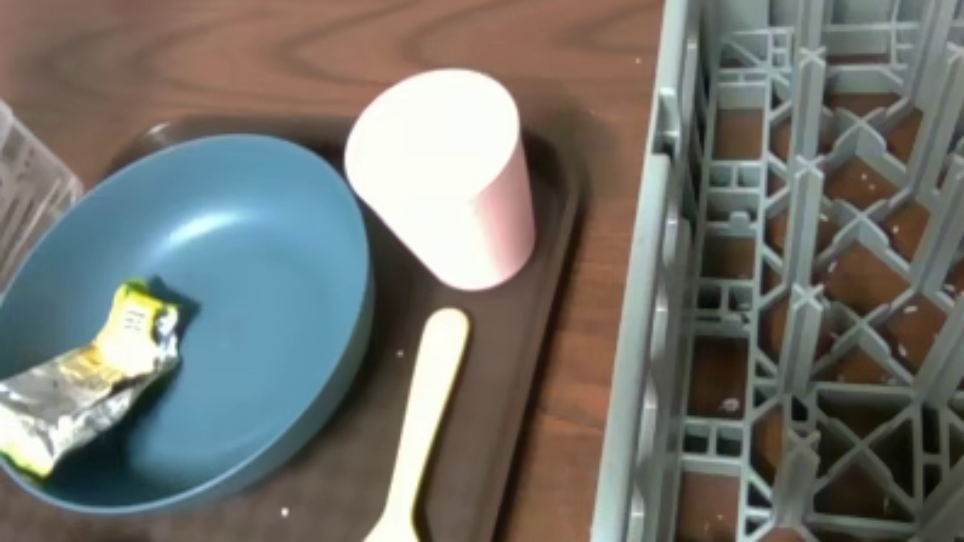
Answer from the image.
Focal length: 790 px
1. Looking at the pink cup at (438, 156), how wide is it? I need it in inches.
3.7
